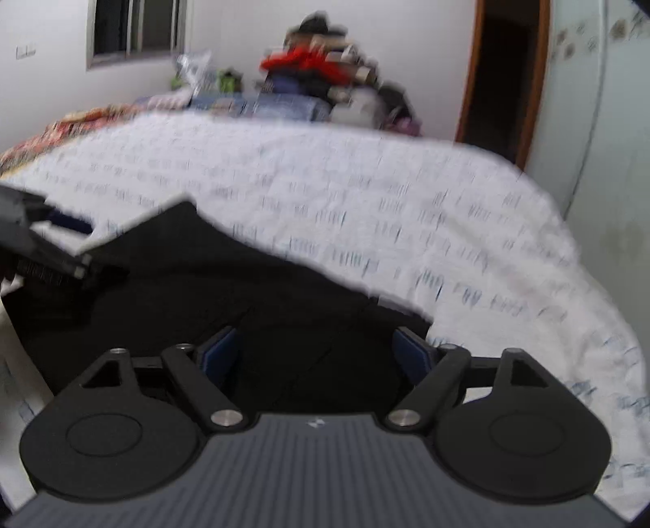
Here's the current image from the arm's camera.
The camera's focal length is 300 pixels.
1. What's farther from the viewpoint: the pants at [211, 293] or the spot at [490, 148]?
the spot at [490, 148]
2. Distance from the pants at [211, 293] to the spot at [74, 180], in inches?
approximately 19.0 inches
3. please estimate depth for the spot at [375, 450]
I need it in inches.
approximately 1.9 inches
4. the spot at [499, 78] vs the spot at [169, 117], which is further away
the spot at [499, 78]
